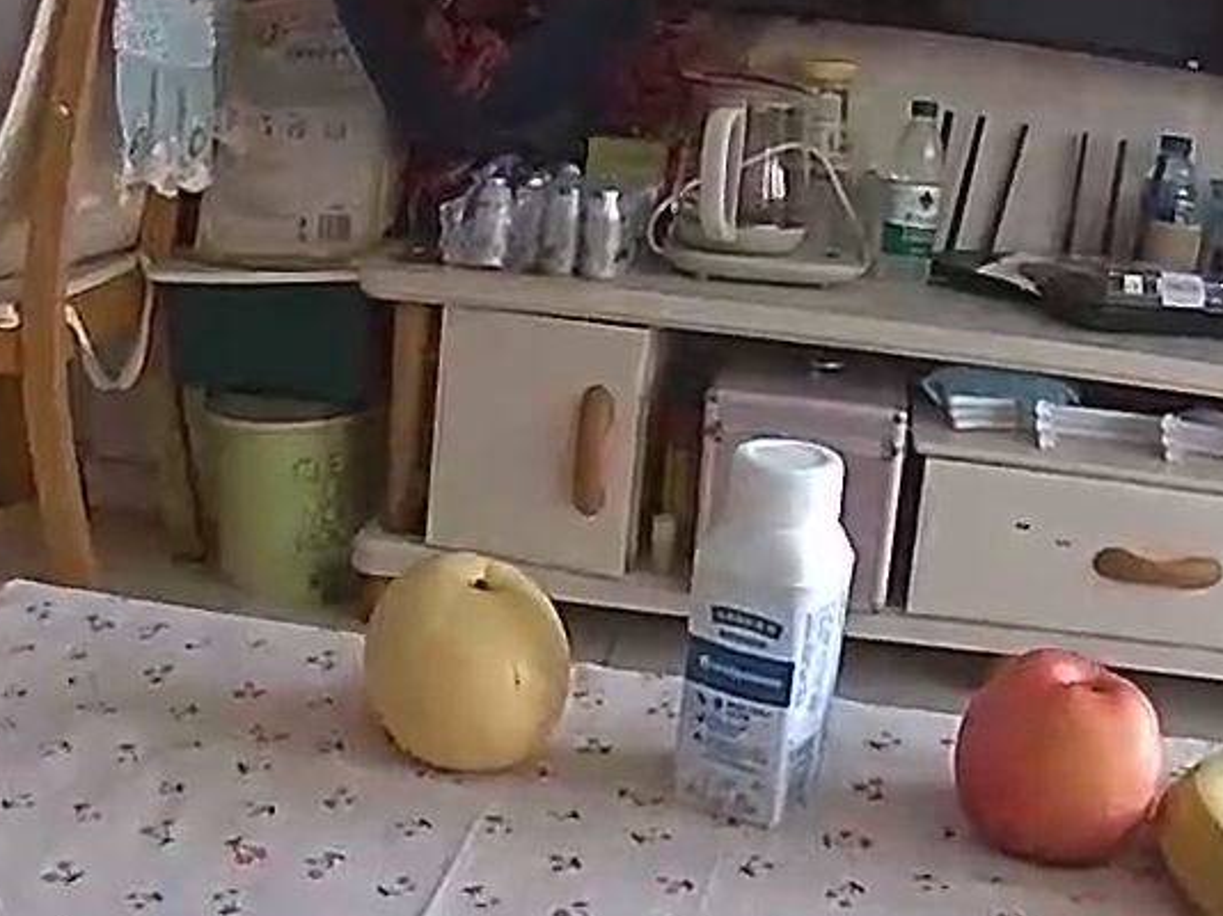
- From the camera's view, which side of the white milk bottle at 768,630 should I push, right or left, to slide it away from the red apple?
- right
- If a cloth is pulled across the picture starting from the right edge, which gets covered first: the yellow pear or the white milk bottle at 768,630?
- the white milk bottle
- Tallying items from right to left across the image, does the yellow pear get tallied before the red apple?
- no
